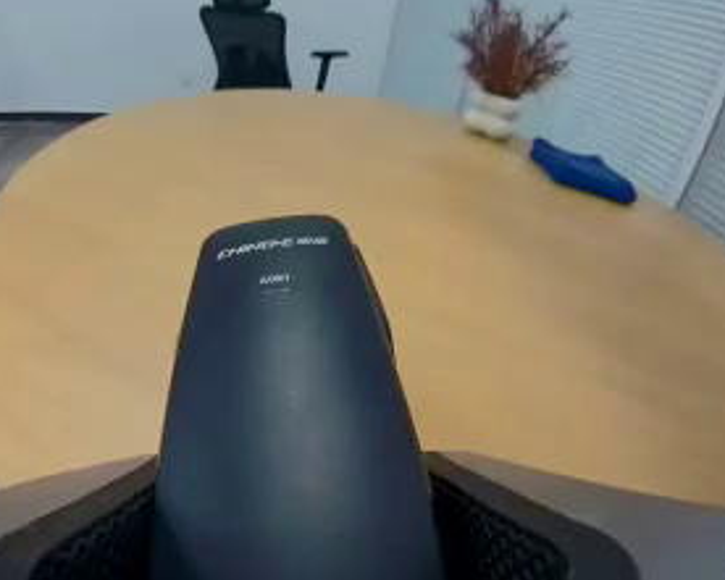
[INFO] pixel column 40, row 95 z-depth: 1.970 metres.
[INFO] the table @ column 545, row 300 z-depth: 0.268 metres.
[INFO] the office chair @ column 248, row 32 z-depth: 1.792 metres.
